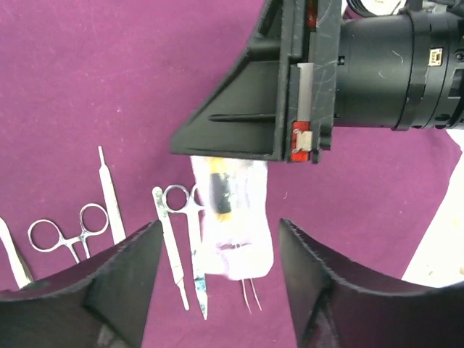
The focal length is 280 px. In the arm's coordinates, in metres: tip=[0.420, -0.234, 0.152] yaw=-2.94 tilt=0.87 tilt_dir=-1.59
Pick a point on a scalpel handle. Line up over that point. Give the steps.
Scalpel handle: at (110, 192)
Spot straight below the gripper: (215, 218)
Offset right in the image ≈ -0.074 m
Offset up in the image ≈ 0.009 m
Image right, in the arm's axes = (cos(yaw), sin(yaw)) = (cos(-2.94), sin(-2.94)) = (-0.980, -0.200)
Image up, in the arm's axes = (-sin(yaw), cos(yaw)) = (0.200, -0.980)
Move = offset right × image right + offset up × image up = -0.074 × (-0.980, -0.200) + 0.009 × (0.200, -0.980) = (0.074, 0.006) m
Target = tip + move = (0.420, -0.234) + (0.074, 0.006) = (0.494, -0.228) m
Distance to move = √(0.074² + 0.006²) = 0.074 m
Lined up to begin with (within 0.02 m)? 0.074 ≥ 0.02, so no
